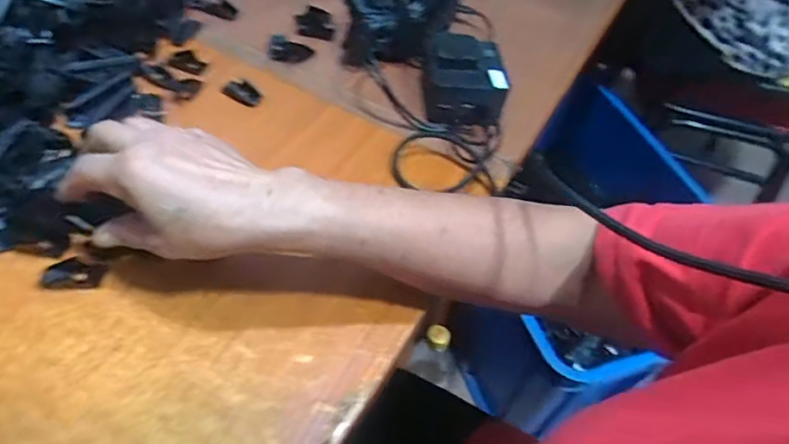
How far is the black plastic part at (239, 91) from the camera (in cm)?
52.0
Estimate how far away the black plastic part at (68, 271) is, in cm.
39.0
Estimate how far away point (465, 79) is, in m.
0.499
